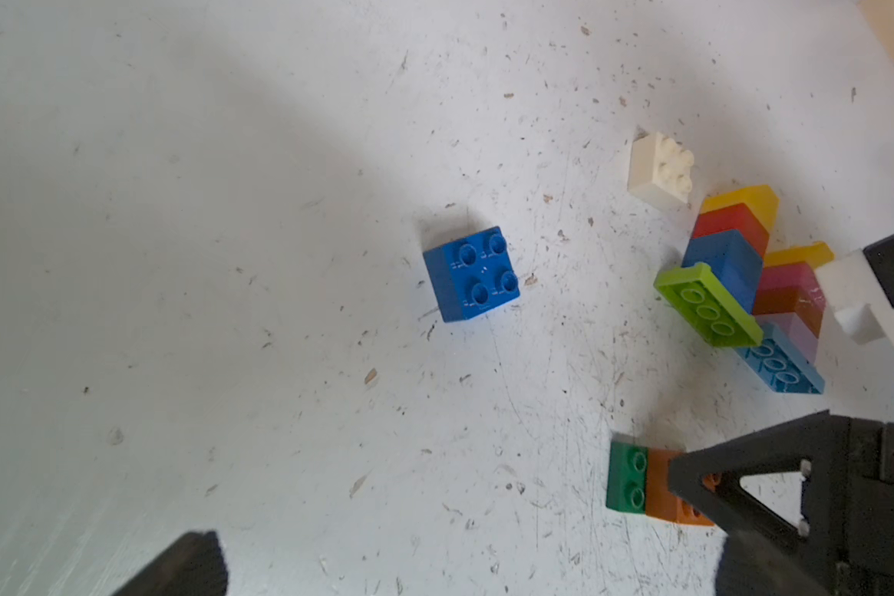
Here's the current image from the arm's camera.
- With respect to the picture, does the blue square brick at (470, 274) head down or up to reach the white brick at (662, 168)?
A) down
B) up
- B
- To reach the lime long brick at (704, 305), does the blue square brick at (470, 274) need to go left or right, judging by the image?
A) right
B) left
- A
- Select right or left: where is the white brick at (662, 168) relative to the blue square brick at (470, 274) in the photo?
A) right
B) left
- A
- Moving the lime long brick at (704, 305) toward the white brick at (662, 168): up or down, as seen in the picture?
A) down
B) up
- B
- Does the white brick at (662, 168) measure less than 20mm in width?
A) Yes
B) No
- B
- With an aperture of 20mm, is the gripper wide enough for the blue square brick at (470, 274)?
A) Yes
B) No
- B
